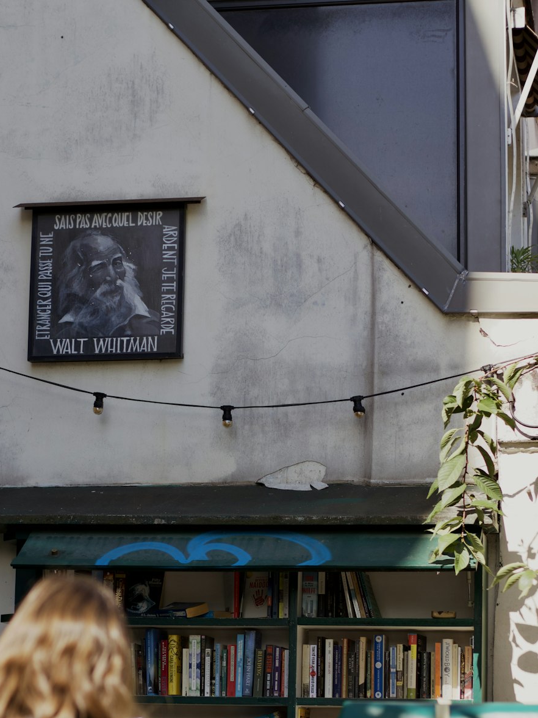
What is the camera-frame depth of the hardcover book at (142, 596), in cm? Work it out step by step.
Edge pixels: (144, 570), (144, 615)
Physical size across the view ≈ 27.8 cm
Size in the image = 615 - 570 = 45 px
Focal length ≈ 1130 px
Depth = focal length * physical size / size in the image = 1130 * 27.8 / 45 = 698.1 cm
